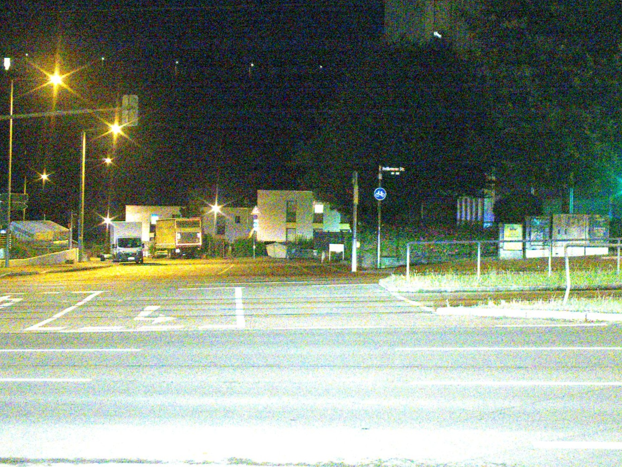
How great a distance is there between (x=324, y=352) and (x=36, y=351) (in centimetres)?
340

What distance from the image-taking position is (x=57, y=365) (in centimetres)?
1576

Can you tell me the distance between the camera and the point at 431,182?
184 ft

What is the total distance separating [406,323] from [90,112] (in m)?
30.3

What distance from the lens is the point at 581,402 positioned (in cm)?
1274

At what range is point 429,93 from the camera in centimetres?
5575

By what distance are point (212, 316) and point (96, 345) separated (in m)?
5.66

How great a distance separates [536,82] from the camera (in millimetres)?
48630

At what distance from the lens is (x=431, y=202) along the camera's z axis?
57.0m

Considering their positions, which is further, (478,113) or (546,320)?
(478,113)

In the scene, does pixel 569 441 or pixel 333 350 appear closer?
pixel 569 441

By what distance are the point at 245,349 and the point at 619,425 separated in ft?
22.2

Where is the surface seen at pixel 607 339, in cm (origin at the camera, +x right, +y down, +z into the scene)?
(365, 130, 1829)

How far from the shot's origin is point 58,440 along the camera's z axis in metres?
10.5

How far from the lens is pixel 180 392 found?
43.7 feet

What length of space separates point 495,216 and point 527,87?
46.3ft

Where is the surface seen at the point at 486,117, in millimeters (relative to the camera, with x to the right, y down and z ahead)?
(6610, -4349, 55832)

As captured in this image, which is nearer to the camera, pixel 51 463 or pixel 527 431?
pixel 51 463

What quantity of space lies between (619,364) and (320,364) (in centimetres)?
315

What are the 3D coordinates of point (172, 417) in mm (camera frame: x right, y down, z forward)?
(-1102, 1450, 11817)

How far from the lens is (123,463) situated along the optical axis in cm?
962

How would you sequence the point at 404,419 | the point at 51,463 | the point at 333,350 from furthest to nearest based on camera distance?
1. the point at 333,350
2. the point at 404,419
3. the point at 51,463

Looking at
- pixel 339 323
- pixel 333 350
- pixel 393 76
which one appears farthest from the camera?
pixel 393 76
